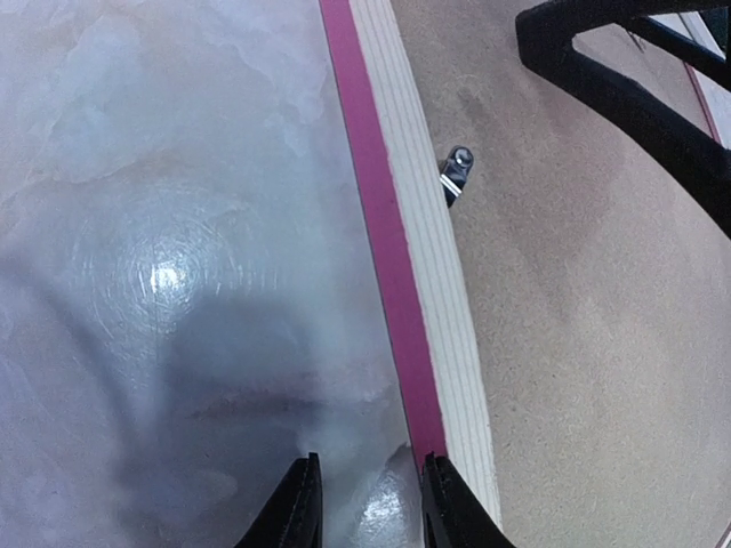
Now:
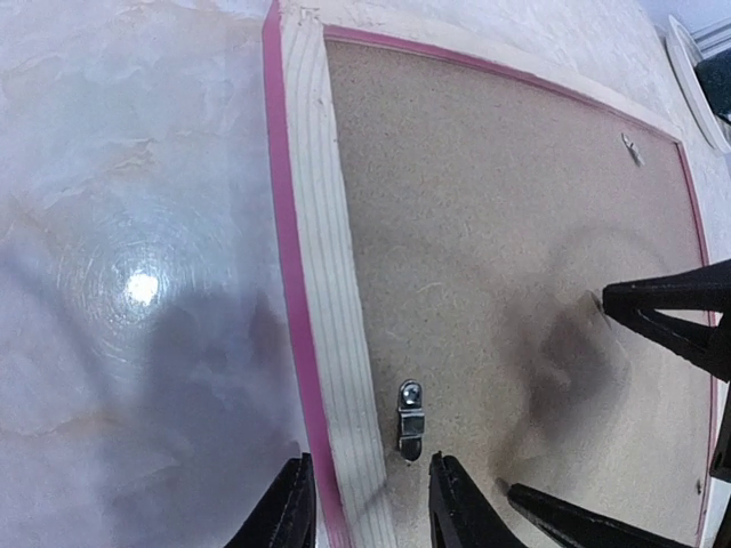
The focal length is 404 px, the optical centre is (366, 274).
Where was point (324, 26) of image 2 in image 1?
out of view
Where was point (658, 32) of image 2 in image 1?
out of view
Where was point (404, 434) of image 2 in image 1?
moved
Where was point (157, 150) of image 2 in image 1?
out of view
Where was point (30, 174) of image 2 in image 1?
out of view
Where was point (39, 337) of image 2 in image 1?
[115, 92]
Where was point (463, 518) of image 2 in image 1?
on the gripper
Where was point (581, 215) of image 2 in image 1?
hidden
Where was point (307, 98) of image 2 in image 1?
out of view
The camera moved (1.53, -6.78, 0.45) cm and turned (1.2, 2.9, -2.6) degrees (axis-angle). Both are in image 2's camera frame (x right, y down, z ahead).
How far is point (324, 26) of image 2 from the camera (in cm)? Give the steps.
Match in image 1: out of view, so can't triangulate
Depth by eye ≈ 11.2 cm
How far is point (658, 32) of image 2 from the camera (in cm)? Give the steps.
Match in image 1: out of view, so can't triangulate
Depth by eye ≈ 34.9 cm
